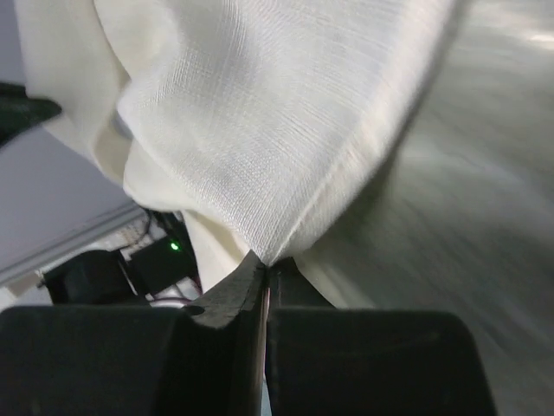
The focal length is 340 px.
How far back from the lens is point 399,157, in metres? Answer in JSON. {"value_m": 0.091}
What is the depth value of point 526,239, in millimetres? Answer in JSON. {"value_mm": 73}
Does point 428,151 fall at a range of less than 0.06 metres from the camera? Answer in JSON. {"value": false}
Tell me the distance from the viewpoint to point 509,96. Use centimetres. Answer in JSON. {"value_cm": 6.3}
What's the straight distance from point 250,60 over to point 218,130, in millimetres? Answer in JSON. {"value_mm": 30}
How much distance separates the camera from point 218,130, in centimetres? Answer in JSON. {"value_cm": 13.7}
